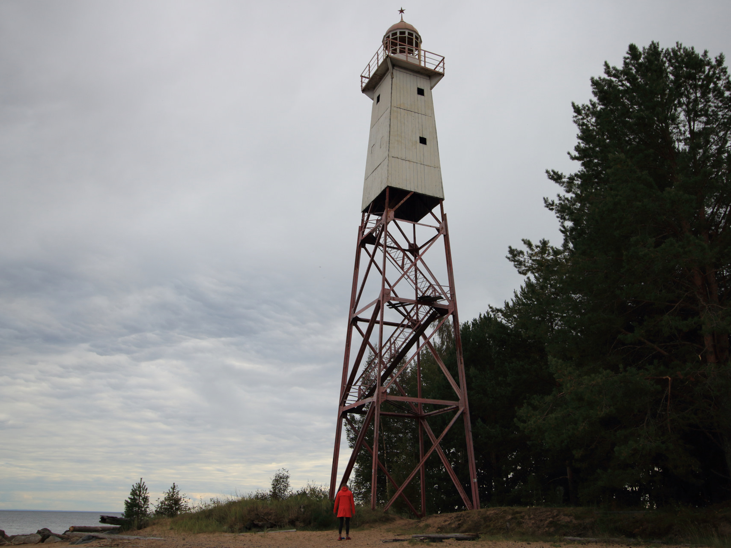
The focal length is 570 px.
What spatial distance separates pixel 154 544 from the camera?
40.5ft

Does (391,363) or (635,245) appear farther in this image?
(391,363)

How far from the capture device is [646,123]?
1457cm

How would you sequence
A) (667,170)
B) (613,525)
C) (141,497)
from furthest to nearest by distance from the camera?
(141,497) → (667,170) → (613,525)

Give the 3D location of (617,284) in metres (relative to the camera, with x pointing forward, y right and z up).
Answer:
(14.01, 6.29, -0.25)

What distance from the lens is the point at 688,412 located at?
41.2 ft

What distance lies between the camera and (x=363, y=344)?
60.9 ft

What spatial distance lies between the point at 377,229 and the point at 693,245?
9.97 m

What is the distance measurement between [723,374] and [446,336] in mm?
22594

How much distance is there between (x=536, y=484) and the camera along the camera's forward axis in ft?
69.9

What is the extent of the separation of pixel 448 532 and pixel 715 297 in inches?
334

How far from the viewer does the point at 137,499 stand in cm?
1815

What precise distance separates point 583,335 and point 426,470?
11.8 meters

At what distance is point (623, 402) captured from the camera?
12.4 metres

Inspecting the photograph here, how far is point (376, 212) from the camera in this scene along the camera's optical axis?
2070 centimetres

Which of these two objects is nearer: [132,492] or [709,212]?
[709,212]

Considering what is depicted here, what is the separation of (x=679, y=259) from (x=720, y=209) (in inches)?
118

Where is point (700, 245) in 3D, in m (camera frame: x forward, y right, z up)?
(11.99, 7.17, 0.60)

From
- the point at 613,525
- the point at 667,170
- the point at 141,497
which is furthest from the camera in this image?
the point at 141,497

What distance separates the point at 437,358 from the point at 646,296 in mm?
6567

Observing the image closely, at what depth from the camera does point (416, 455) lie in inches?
1167

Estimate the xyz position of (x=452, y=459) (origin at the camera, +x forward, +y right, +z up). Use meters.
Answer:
(25.41, 3.89, -8.30)
